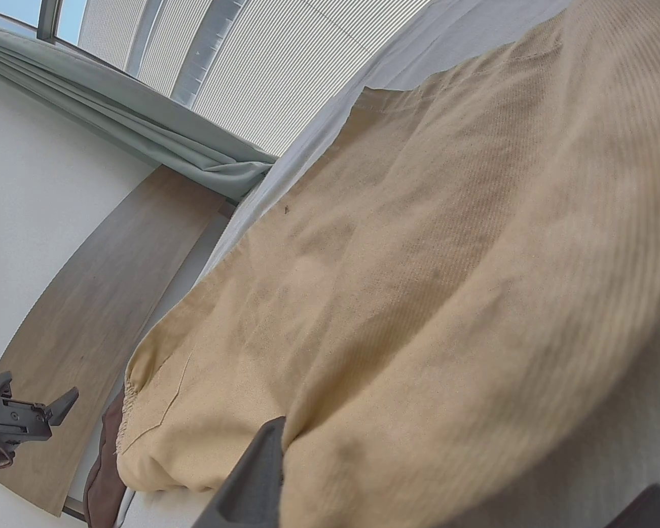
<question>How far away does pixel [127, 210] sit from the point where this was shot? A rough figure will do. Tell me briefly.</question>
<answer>36 inches, roughly.</answer>
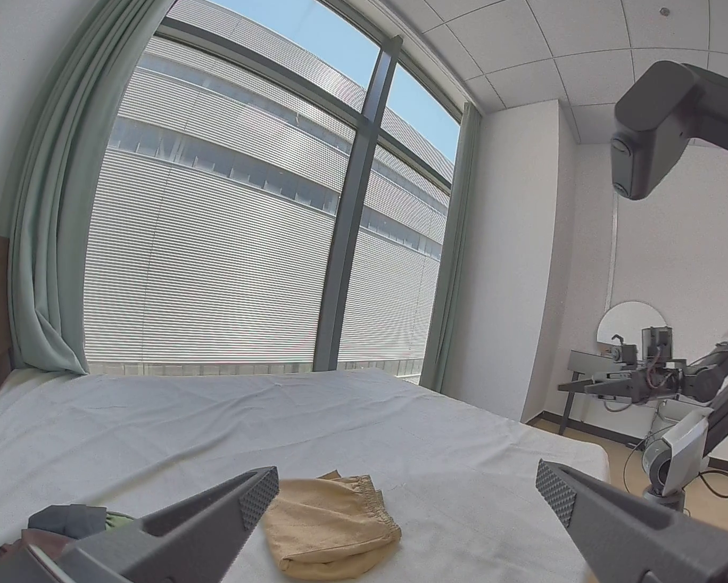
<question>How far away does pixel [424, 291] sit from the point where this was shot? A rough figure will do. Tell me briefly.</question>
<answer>88 inches, roughly.</answer>
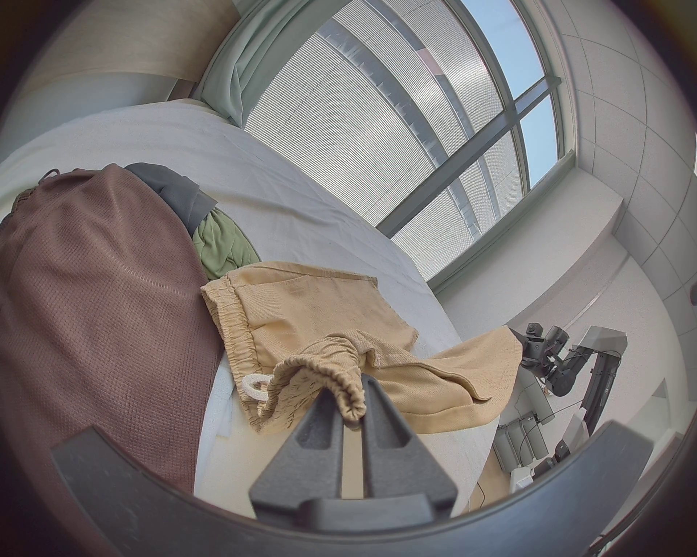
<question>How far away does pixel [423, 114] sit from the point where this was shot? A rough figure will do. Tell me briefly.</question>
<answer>38 inches, roughly.</answer>
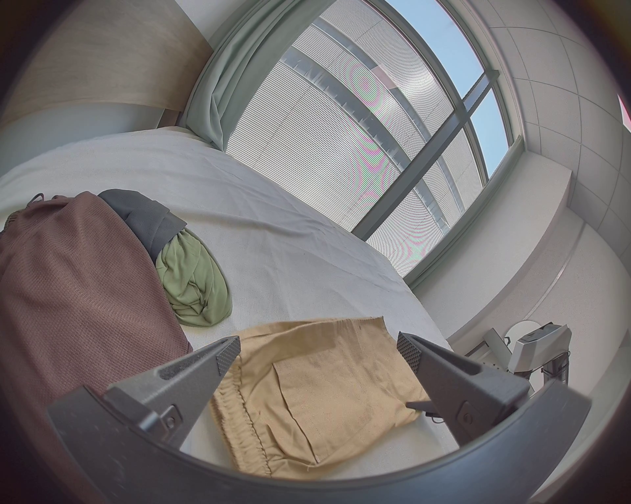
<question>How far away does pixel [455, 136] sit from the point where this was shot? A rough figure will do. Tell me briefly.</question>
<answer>42 inches, roughly.</answer>
